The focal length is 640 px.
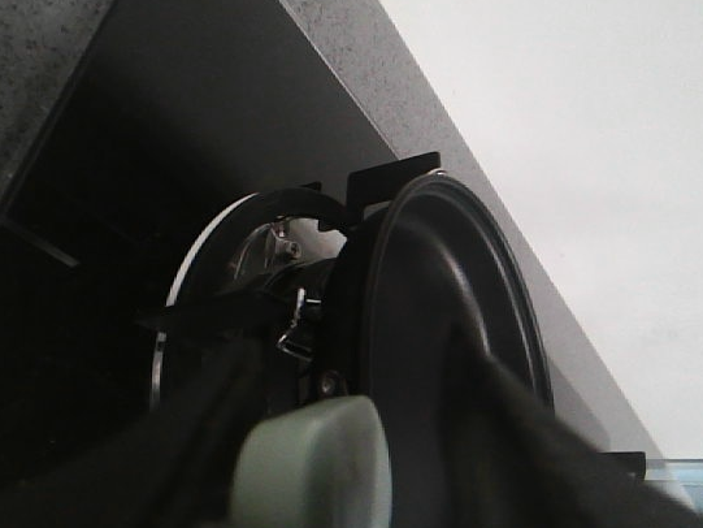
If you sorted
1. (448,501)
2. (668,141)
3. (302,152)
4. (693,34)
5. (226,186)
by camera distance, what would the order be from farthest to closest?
(668,141)
(693,34)
(302,152)
(226,186)
(448,501)

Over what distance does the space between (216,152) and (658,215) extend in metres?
0.443

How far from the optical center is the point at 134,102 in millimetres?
235

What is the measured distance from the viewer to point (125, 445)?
83mm

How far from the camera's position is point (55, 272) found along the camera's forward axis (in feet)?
0.647

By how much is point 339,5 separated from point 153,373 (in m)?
0.266

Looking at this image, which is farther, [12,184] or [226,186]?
[226,186]

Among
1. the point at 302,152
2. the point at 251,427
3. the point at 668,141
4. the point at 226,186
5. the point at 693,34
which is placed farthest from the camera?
the point at 668,141

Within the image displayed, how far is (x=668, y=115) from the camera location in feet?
1.518

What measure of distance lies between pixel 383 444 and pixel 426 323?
0.151 metres

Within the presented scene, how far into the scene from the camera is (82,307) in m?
0.203

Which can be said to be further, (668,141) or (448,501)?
(668,141)

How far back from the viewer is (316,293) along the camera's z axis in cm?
20.3

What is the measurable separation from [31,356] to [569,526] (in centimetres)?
16.3

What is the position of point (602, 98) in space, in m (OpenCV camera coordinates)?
(0.184, -0.121, 0.461)

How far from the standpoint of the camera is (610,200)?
55.9 cm

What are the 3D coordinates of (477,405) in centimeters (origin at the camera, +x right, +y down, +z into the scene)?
(2.1, 2.3, 10.4)

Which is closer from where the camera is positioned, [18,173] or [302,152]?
[18,173]

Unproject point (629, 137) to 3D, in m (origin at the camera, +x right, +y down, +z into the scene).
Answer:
(0.216, -0.098, 0.488)

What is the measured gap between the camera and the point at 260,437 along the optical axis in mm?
95

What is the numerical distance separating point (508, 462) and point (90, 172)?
0.175 meters

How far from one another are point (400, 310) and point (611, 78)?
290 mm

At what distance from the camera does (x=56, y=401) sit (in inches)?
7.51
